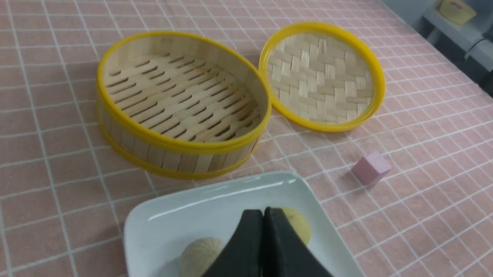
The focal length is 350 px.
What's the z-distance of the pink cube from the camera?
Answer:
50.4 cm
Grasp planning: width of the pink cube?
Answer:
4.9 cm
